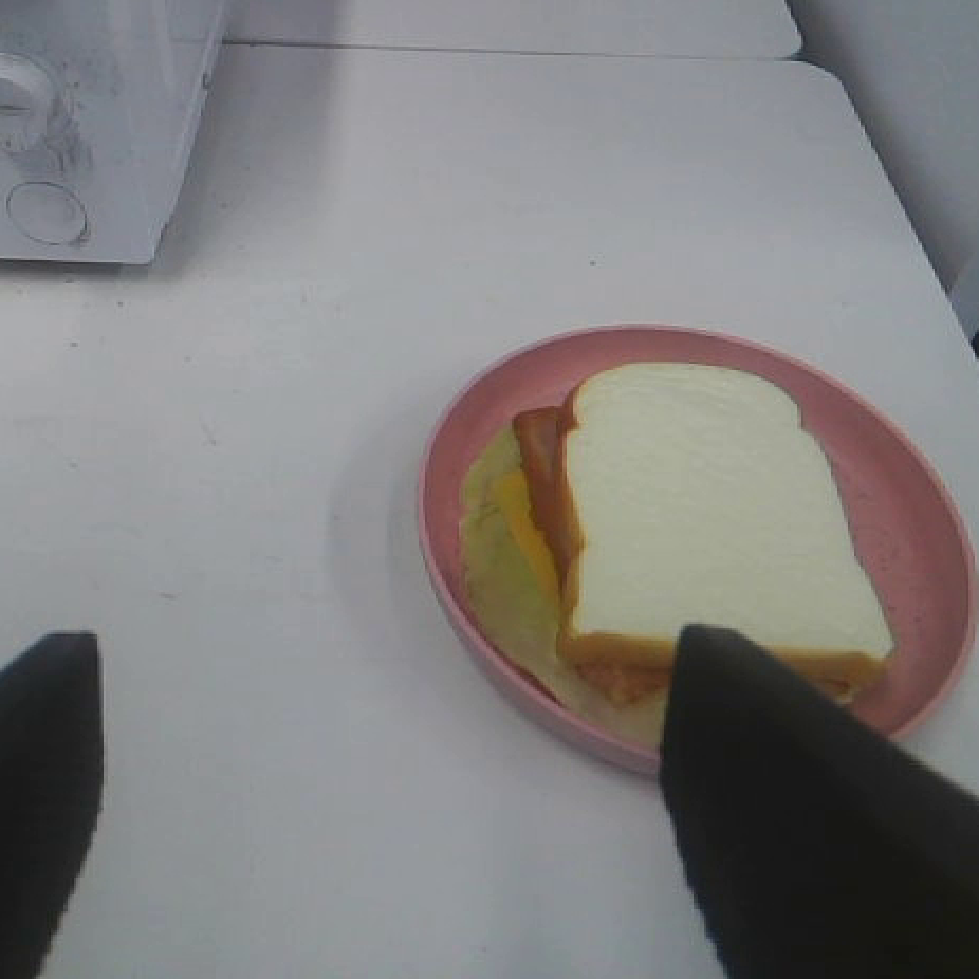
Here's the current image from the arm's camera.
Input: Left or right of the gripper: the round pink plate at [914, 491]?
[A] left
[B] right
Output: [B]
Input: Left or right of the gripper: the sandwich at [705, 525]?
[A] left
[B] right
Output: [B]
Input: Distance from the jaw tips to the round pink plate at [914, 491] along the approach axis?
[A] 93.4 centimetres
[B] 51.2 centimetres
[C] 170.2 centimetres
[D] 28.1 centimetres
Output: [D]
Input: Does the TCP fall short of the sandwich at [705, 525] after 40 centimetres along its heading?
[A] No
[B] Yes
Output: [A]
